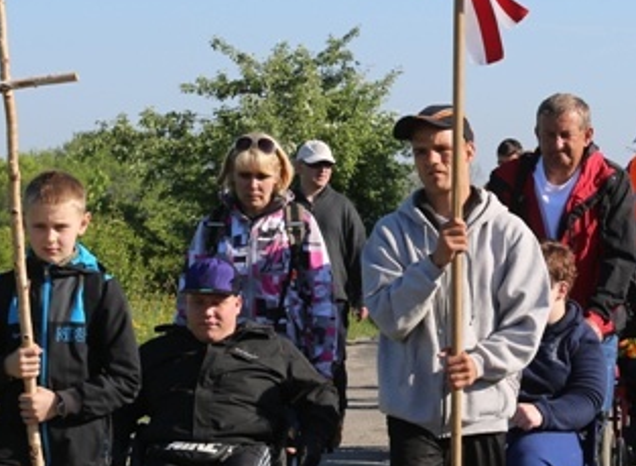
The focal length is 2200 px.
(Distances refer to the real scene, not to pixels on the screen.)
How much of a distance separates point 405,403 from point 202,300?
6.78 ft

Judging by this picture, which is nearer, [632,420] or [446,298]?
[446,298]

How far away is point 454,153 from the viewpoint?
691 cm

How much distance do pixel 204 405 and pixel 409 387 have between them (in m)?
1.99

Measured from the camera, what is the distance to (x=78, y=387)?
6.92m

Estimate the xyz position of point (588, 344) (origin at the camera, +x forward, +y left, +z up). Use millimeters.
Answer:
(8547, -1049, -434)

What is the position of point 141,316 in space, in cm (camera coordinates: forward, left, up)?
(2530, 204, -96)

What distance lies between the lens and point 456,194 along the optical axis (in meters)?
6.83

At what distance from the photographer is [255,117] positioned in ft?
121

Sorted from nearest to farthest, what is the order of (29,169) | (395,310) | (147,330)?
(395,310)
(147,330)
(29,169)

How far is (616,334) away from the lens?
379 inches

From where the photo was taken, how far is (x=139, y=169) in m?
37.2

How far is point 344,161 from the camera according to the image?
36038mm

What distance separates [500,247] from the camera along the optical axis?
280 inches

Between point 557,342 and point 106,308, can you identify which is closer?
point 106,308

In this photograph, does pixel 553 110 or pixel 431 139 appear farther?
pixel 553 110

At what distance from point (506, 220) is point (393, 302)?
0.49m

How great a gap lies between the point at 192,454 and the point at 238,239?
4.81 feet

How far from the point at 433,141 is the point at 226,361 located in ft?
6.95

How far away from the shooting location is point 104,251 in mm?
30485

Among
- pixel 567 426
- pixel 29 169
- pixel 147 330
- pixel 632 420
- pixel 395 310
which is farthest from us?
pixel 29 169

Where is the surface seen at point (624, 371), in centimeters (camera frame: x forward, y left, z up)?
(1205, -168, -76)

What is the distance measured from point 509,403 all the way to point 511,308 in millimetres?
316
